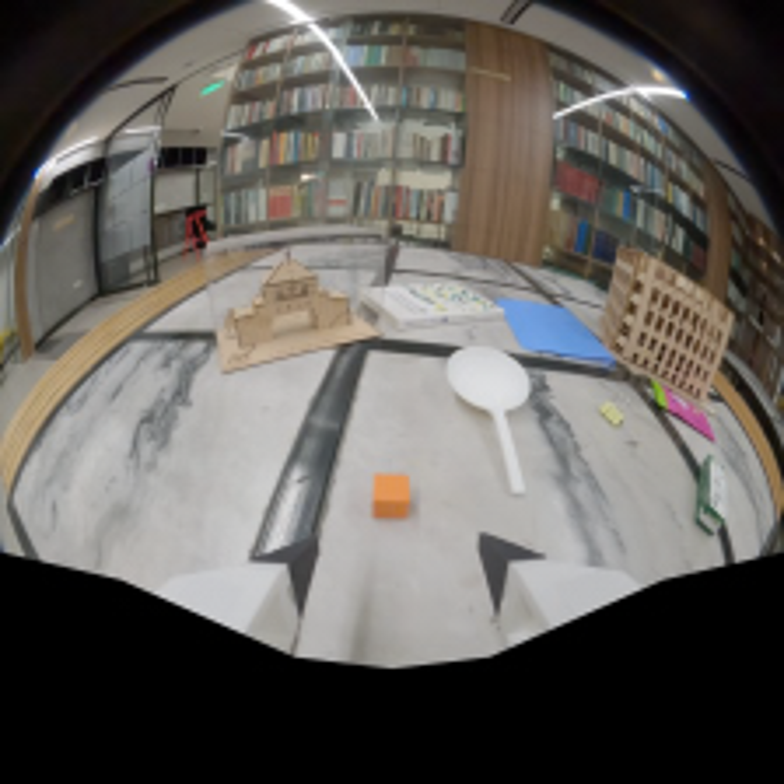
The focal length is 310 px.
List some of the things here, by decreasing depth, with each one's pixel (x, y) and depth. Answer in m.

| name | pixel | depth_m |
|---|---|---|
| white book | [341, 190] | 1.832 |
| blue folder | [533, 323] | 0.653 |
| white book | [425, 302] | 0.650 |
| wooden castle model | [292, 316] | 0.533 |
| white plastic spoon | [488, 379] | 0.403 |
| small yellow object | [610, 411] | 0.382 |
| orange cube | [390, 491] | 0.241 |

